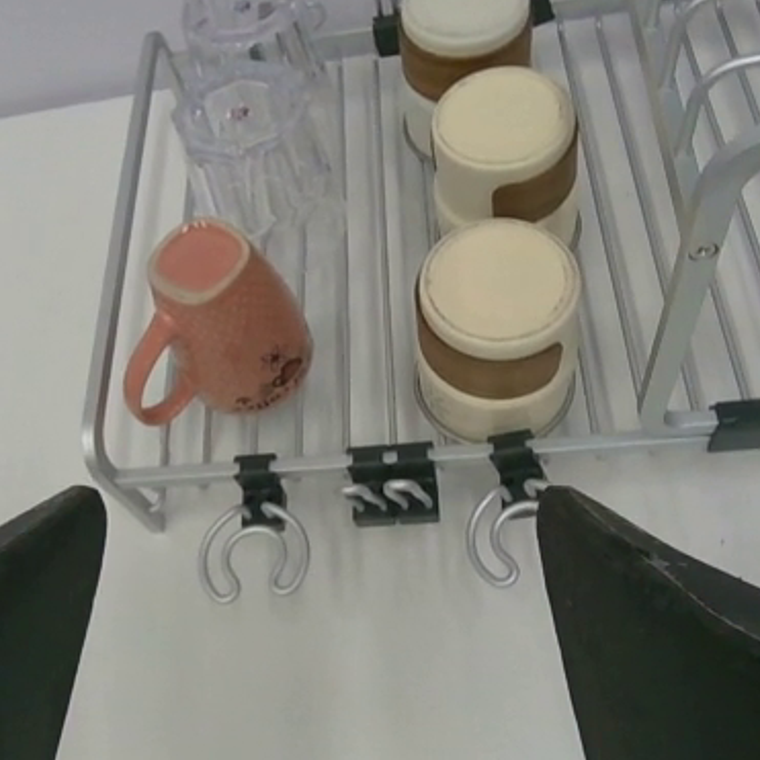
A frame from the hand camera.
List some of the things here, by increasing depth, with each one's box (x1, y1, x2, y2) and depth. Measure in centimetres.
1. white lidded jar: [416, 219, 582, 442], 31.8 cm
2. white lidded jar: [432, 68, 580, 246], 35.7 cm
3. pink mug: [123, 219, 313, 426], 36.1 cm
4. clear drinking glass: [174, 61, 342, 246], 38.5 cm

